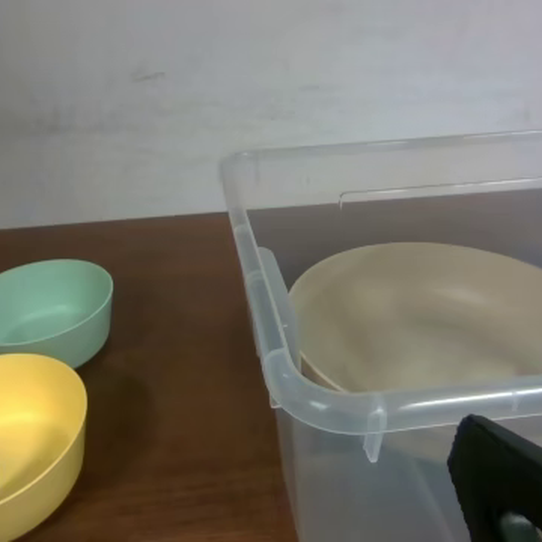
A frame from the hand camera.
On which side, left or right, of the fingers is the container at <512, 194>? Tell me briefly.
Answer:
Right!
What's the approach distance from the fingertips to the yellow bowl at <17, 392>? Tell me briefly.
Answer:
0.179 metres.
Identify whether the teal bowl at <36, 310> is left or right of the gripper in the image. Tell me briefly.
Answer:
Should be left.
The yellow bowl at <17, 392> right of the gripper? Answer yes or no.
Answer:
No
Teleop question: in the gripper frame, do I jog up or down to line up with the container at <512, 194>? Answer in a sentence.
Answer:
For pointing at the container at <512, 194>, the required vertical shift in the tool frame is down.
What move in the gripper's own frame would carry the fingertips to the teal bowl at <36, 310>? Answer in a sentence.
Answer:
It's 0.163 metres left, 0.145 metres down and 0.295 metres forward.
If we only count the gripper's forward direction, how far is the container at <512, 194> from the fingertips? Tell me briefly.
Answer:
0.321 metres in the pointing direction.
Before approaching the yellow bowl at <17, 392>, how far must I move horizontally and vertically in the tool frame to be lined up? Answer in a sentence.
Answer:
It's 0.134 metres left and 0.137 metres down.
